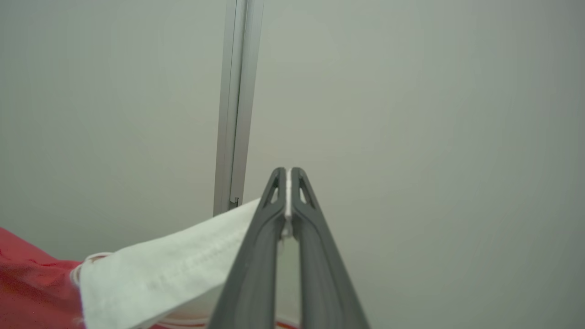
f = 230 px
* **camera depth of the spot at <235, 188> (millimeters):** 521
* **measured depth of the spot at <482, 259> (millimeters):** 512
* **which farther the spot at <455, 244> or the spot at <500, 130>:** spot at <455, 244>
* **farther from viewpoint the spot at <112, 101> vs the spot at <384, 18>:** spot at <112, 101>
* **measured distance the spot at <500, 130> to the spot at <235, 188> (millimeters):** 574
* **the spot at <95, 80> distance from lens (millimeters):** 476
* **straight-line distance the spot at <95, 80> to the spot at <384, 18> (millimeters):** 614
